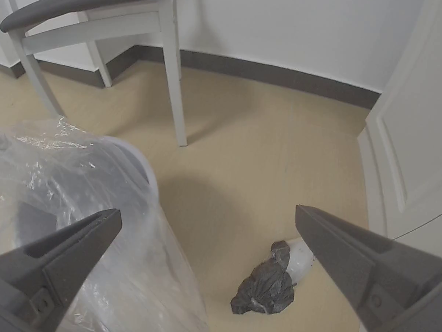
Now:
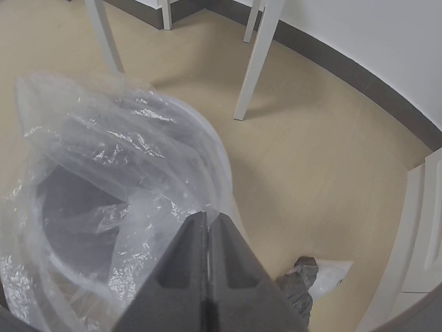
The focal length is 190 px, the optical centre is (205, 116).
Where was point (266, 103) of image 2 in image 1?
[205, 125]
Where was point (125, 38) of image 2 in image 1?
[73, 103]
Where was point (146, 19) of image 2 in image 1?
[88, 82]
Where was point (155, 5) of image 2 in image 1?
[93, 68]
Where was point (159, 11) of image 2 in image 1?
[98, 72]
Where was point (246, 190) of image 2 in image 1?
[205, 202]
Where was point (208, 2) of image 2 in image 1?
[140, 54]
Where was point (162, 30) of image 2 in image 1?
[104, 88]
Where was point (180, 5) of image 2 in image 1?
[116, 62]
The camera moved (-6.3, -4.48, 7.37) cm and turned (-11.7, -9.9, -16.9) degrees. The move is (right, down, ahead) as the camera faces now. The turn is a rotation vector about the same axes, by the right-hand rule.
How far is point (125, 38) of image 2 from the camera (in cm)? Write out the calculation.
Same point in image 1: (73, 103)
Lens distortion: too large to triangulate
Depth by eye: about 70.2 cm
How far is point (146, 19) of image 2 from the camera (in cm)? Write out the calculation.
Same point in image 1: (88, 82)
Lens distortion: too large to triangulate
Depth by eye: about 74.9 cm
